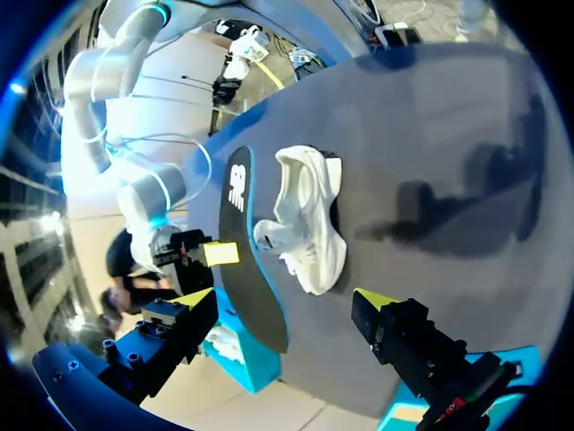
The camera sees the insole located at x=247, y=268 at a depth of 19.5 cm.
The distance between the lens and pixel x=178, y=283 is 24.0 cm.
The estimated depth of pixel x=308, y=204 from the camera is 29.6 cm.
